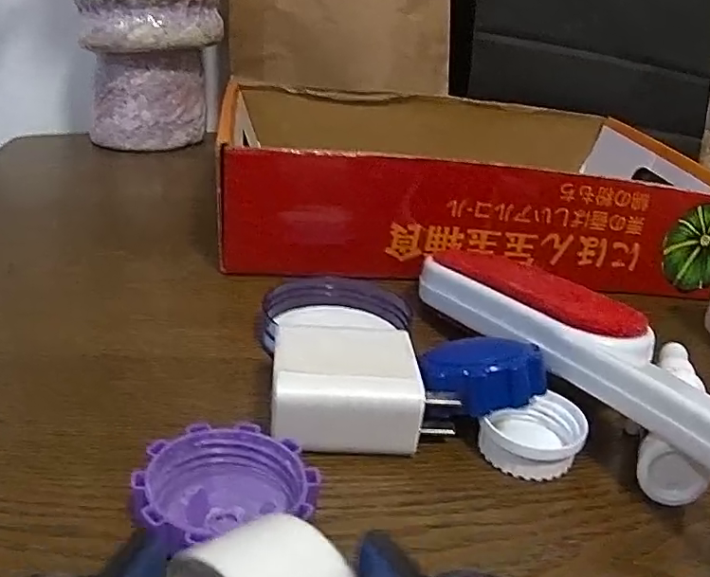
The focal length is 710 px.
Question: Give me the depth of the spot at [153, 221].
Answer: 17.2 inches.

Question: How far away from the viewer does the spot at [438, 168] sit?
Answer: 14.0 inches.

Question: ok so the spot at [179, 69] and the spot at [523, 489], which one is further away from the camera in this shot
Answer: The spot at [179, 69].

